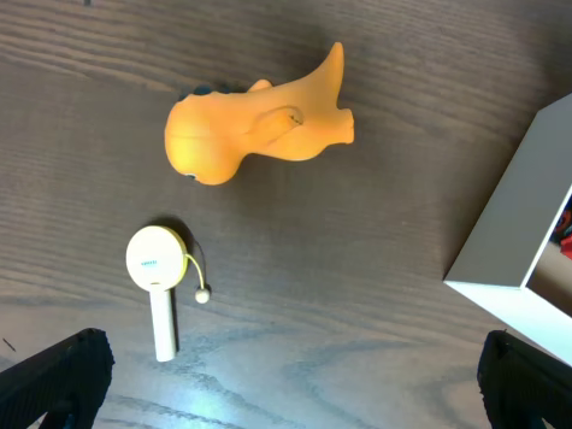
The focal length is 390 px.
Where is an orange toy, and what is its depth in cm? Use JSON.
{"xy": [282, 121], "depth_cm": 25.9}
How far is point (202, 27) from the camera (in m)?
0.344
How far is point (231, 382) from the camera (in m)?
0.308
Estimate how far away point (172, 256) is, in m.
0.294
